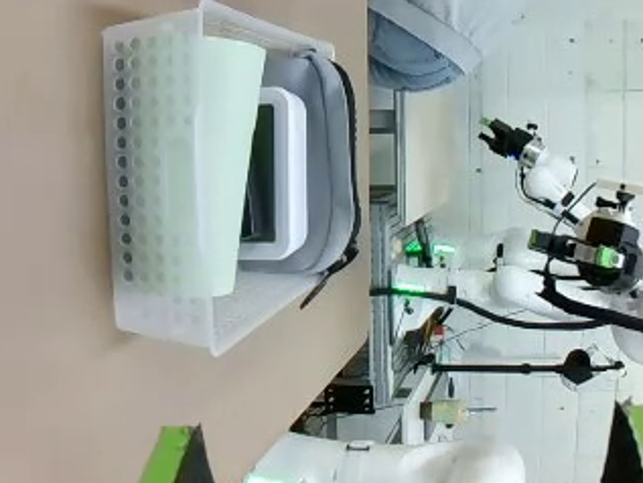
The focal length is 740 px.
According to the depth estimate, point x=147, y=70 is forty-three centimetres from the camera.
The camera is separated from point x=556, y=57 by three hundred thirty-nine centimetres.
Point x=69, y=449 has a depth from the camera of forty-one centimetres.
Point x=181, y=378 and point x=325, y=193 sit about nineteen centimetres from each other.
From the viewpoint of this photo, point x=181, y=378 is fifty-five centimetres away.
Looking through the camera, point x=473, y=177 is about three hundred forty-one centimetres away.
